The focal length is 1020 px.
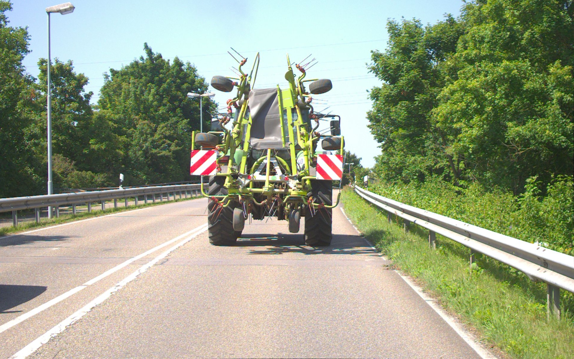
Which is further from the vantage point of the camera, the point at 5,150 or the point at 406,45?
the point at 406,45

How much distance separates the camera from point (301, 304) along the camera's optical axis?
11.0 meters

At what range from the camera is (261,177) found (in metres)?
17.0

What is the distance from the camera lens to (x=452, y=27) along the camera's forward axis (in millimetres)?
41172

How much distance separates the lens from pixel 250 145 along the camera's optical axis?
18.8 metres

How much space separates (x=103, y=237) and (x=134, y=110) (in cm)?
5751

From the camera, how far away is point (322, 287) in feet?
40.9

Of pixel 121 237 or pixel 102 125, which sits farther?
pixel 102 125

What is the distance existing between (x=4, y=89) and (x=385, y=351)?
34.1 metres

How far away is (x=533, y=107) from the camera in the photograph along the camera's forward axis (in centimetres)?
3090

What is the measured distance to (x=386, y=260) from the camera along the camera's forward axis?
53.2 ft

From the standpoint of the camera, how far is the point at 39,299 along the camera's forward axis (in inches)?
446

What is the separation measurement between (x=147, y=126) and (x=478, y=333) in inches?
2486

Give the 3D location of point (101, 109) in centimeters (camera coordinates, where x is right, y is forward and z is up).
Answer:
(-1169, 6514, 419)

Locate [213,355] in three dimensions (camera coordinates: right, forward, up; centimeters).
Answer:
(-56, 808, -141)

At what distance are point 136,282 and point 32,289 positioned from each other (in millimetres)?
1421

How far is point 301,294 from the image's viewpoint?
38.7ft

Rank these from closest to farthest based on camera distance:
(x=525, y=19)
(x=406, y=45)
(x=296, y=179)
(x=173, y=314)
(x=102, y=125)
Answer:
1. (x=173, y=314)
2. (x=296, y=179)
3. (x=525, y=19)
4. (x=406, y=45)
5. (x=102, y=125)

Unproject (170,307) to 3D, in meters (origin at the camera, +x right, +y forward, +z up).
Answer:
(-1.21, 10.84, -1.38)

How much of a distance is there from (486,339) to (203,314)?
2977mm

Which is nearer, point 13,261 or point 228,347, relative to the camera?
point 228,347

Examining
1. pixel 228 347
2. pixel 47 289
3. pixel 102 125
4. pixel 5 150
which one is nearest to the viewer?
pixel 228 347

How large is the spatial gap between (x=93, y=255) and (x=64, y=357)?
8799 mm
